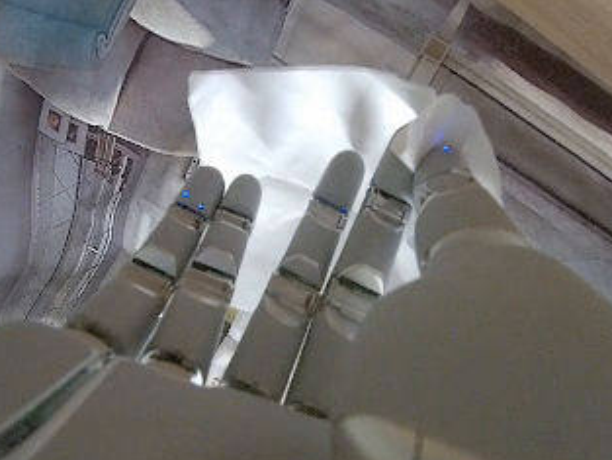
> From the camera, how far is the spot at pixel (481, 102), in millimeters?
538 millimeters
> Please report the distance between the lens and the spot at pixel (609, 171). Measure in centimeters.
52.4 centimeters
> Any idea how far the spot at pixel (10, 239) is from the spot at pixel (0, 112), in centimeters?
22.1 centimeters
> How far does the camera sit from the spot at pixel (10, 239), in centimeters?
80.6 centimeters
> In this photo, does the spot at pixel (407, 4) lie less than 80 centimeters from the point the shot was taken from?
yes
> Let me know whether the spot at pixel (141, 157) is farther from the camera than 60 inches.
no
